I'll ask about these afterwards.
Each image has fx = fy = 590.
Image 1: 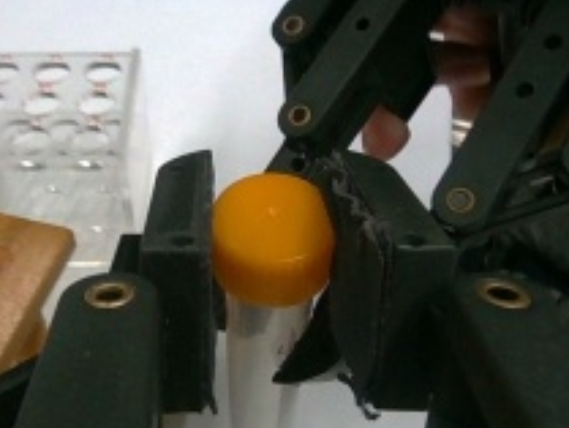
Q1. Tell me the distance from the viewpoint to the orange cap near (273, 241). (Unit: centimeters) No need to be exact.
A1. 10 centimetres

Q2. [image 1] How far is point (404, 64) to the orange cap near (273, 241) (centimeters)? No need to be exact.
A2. 7 centimetres

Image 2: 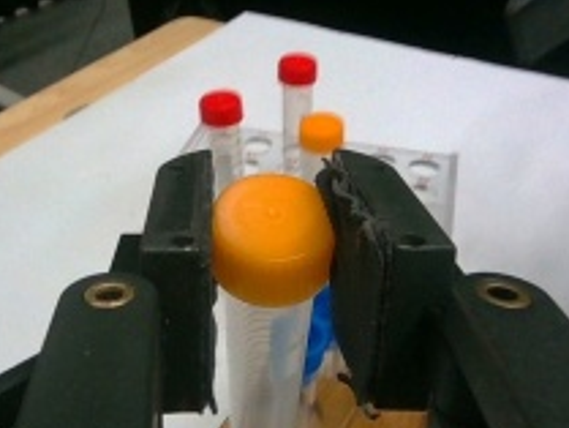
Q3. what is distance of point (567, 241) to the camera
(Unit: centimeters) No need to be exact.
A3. 40 centimetres

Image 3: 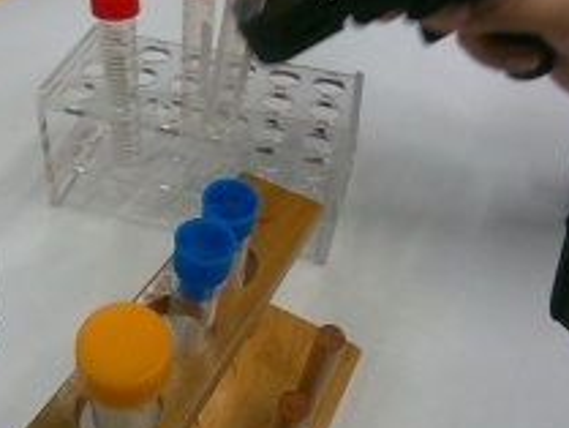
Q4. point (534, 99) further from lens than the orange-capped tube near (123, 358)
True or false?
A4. true

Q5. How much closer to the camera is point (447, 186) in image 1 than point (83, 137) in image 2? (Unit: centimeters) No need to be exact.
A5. 38 centimetres

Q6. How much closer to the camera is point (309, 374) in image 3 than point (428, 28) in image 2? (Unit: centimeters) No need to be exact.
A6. 86 centimetres

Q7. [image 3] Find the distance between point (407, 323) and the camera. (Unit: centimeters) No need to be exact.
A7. 30 centimetres

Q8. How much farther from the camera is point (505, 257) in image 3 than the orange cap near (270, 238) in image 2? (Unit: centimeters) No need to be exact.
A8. 26 centimetres

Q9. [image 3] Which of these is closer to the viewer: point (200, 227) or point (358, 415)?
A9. point (200, 227)

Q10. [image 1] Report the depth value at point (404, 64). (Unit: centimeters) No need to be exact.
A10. 15 centimetres

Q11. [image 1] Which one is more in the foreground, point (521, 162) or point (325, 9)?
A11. point (521, 162)

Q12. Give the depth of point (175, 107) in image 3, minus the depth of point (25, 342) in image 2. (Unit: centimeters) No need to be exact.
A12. -4 centimetres

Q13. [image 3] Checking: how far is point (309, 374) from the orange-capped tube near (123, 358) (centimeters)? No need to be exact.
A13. 10 centimetres

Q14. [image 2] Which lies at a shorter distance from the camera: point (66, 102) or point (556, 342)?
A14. point (556, 342)

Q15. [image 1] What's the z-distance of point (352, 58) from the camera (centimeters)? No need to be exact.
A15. 13 centimetres

